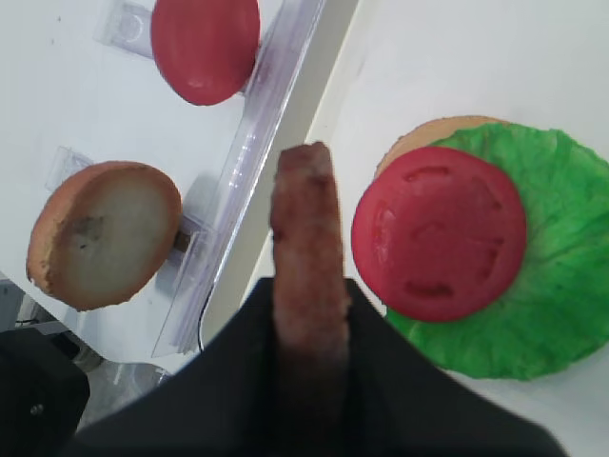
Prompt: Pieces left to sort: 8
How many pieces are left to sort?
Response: 8 pieces

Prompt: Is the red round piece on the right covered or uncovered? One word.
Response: Uncovered

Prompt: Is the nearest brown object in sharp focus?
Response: No, it's blurry.

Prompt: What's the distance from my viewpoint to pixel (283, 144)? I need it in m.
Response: about 0.280m

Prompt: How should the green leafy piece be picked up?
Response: Move the red round piece off it first, then grip it gently by its edge.

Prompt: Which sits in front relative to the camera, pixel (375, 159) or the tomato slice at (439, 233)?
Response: the tomato slice at (439, 233)

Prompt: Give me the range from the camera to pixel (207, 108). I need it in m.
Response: about 0.328m

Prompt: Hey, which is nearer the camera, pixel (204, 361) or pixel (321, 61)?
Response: pixel (204, 361)

